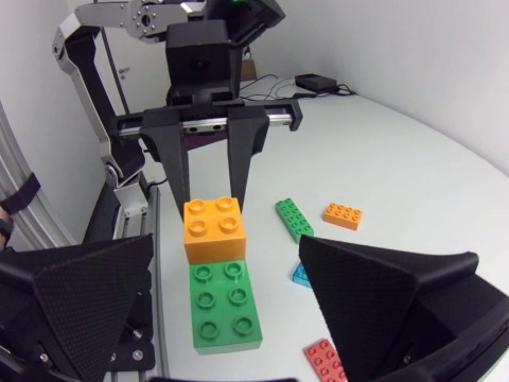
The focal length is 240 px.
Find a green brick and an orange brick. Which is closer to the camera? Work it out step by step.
Green brick: at (225, 323), depth ≈ 9.5 cm
Orange brick: at (213, 224), depth ≈ 12.8 cm
Depths: 9.5 < 12.8
Closer: green brick
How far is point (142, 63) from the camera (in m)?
2.420
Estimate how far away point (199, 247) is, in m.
0.120
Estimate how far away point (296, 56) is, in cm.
137.3
